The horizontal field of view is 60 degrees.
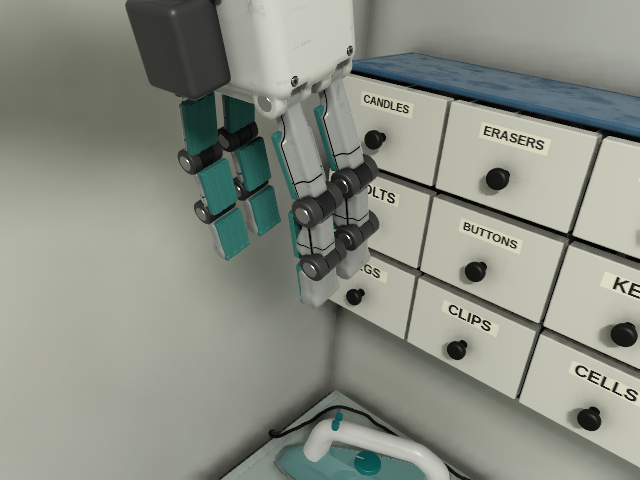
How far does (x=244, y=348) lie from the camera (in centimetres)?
86.1

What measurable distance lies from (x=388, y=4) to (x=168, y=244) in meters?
0.449

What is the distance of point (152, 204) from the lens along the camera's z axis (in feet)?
2.061

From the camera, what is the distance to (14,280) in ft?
1.757

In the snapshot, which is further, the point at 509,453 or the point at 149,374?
the point at 509,453

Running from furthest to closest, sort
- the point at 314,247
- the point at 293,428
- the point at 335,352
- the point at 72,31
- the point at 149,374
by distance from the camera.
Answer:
the point at 335,352 → the point at 293,428 → the point at 149,374 → the point at 72,31 → the point at 314,247

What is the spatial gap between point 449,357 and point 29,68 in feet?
1.758

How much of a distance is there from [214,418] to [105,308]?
0.321m

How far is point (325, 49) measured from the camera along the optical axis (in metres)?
0.225

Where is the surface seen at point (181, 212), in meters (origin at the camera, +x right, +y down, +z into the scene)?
(-0.166, -0.033, 0.665)

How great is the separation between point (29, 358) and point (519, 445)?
2.308 feet

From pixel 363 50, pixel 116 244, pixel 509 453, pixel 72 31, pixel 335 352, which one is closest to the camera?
pixel 72 31

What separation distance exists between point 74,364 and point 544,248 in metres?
0.522

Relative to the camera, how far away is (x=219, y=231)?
32.2cm

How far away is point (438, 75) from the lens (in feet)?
2.063

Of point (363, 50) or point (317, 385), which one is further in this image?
point (317, 385)

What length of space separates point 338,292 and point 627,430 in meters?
0.371

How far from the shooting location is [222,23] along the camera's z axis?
0.214 m

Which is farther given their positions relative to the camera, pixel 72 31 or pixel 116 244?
pixel 116 244

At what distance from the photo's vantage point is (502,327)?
1.998 feet

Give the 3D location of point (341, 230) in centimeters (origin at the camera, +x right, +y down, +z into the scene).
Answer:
(1.1, -0.5, 28.7)

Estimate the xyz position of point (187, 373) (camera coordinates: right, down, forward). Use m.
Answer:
(-0.186, 0.188, 0.779)

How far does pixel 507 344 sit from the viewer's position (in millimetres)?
611
